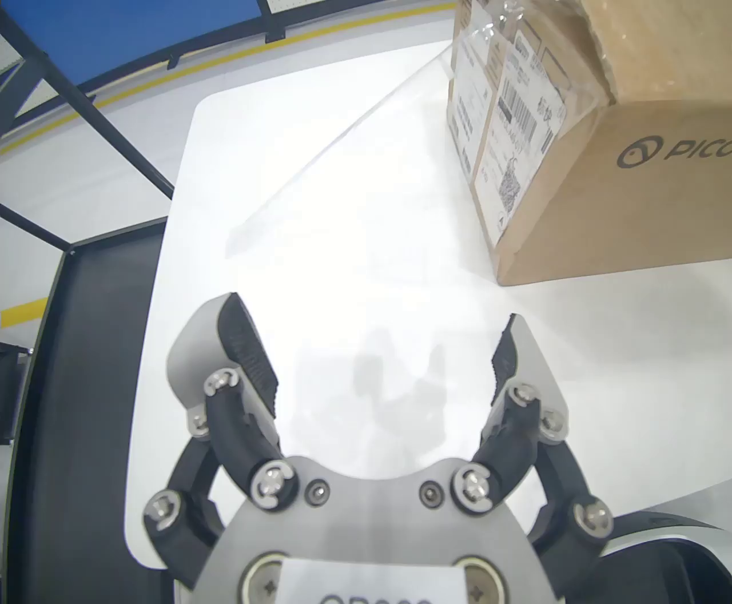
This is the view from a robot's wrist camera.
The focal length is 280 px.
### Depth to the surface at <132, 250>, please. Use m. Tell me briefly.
It's 0.569 m away.

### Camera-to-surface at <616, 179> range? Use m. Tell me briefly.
It's about 0.134 m away.

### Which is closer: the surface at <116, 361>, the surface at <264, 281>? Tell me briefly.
The closer one is the surface at <264, 281>.

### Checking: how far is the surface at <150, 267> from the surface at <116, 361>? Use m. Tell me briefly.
Around 0.194 m.

